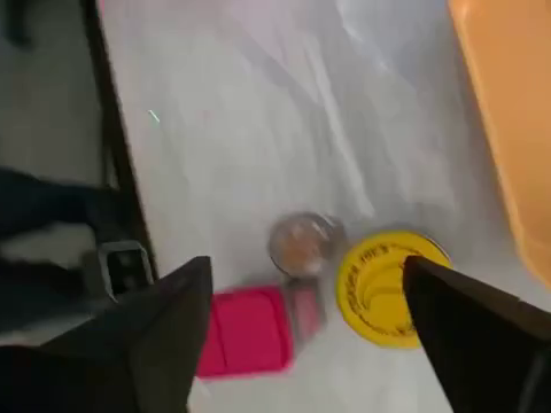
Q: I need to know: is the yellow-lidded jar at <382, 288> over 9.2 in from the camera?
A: no
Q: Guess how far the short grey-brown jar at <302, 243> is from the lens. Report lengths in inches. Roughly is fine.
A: approximately 9 in
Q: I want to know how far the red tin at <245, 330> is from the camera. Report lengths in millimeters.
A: approximately 202 mm
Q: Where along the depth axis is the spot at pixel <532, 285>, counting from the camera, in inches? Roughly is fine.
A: approximately 9 in
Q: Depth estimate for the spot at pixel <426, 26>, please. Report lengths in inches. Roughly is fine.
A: approximately 10 in
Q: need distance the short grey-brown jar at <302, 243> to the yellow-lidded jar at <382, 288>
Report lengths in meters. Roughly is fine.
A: approximately 0.07 m
